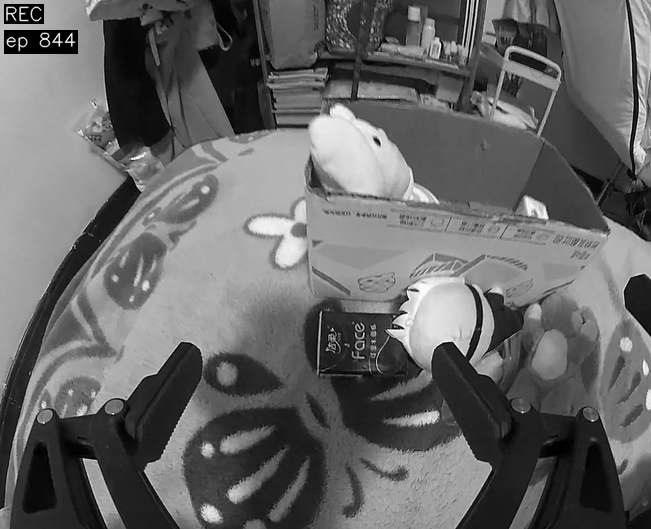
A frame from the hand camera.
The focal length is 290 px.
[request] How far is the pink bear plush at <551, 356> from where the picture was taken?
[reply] It's roughly 6.7 in from the lens.
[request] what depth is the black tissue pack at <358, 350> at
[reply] The depth is 7.7 in.
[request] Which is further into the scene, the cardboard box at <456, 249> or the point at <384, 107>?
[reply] the point at <384, 107>
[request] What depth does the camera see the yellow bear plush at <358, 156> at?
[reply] I'd estimate 5.6 in.
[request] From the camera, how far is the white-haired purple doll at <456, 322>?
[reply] Its depth is about 6.7 in.
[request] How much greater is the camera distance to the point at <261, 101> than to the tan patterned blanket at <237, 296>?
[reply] Approximately 25.4 in.
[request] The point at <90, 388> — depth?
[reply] I'd estimate 7.8 in.
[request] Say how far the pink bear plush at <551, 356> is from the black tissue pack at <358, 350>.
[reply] Around 6.4 in, point to point.
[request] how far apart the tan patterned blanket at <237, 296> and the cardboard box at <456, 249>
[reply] Best guess: 7.1 in.
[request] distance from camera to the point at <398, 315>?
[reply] About 8.3 in.
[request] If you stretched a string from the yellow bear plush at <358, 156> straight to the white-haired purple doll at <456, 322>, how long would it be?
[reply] Roughly 4.7 in in a straight line.
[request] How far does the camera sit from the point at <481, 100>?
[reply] I'd say 27.1 in.
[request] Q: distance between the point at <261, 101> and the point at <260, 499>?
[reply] About 42.1 in.
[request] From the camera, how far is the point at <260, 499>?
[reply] 5.9 in.
